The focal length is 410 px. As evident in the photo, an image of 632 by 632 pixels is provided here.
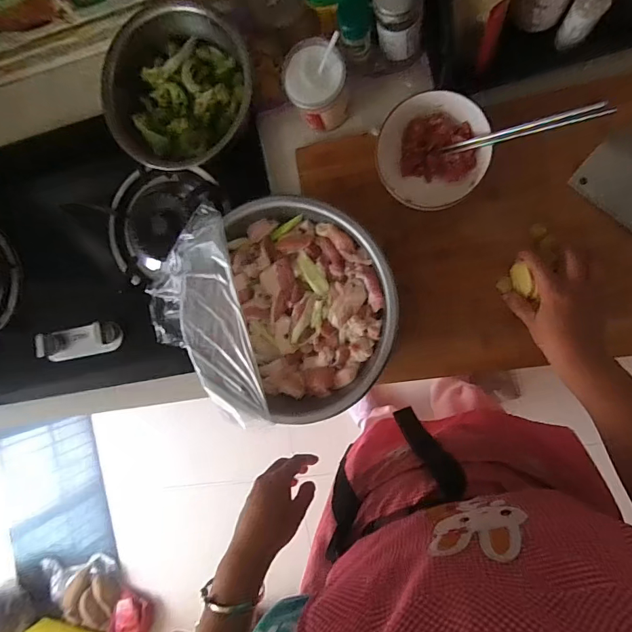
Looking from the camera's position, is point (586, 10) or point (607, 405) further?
point (586, 10)

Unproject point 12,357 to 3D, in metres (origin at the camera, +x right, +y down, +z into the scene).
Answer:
(-0.771, 0.106, 1.080)

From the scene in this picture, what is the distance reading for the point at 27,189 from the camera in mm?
1334

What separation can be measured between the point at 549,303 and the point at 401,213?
23.7cm

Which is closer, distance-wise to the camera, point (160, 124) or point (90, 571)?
point (160, 124)

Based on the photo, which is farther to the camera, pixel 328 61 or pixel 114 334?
pixel 114 334

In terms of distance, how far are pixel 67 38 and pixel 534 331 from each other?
2.683 feet

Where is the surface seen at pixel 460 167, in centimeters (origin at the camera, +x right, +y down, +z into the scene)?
(19.0, -19.5, 53.4)

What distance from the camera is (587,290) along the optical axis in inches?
19.04

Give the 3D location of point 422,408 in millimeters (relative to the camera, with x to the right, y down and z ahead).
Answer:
(356, 310, 1338)

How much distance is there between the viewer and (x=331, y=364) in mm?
561

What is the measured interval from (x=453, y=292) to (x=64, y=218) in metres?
1.35

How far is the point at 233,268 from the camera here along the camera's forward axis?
1.941 feet

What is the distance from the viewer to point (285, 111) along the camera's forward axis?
2.130ft

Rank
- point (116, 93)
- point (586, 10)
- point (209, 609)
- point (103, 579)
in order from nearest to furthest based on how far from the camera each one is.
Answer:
point (209, 609) < point (586, 10) < point (116, 93) < point (103, 579)

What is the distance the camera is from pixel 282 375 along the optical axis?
600mm

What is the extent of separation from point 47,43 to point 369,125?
1.705 ft

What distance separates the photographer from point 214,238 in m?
0.57

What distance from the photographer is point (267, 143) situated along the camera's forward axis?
646 mm

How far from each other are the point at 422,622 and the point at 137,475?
5.936ft

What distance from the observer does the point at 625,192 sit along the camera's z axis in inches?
20.44

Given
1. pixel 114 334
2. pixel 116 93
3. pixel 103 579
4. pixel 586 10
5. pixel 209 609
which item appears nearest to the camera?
pixel 209 609

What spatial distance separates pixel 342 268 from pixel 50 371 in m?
1.04
